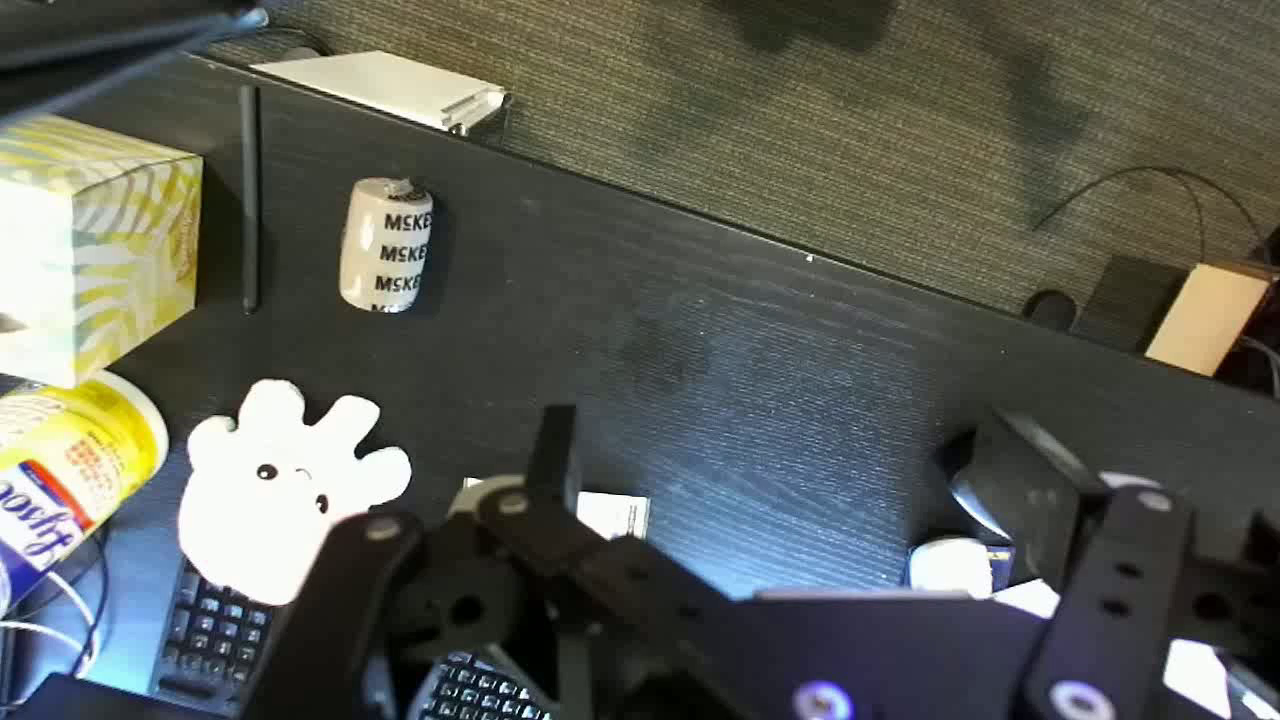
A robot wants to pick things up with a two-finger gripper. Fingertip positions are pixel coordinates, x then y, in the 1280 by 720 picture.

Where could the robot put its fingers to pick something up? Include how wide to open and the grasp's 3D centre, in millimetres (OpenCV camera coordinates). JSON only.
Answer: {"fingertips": [[335, 224], [442, 255]], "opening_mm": 71, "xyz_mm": [-171, -82, 494]}

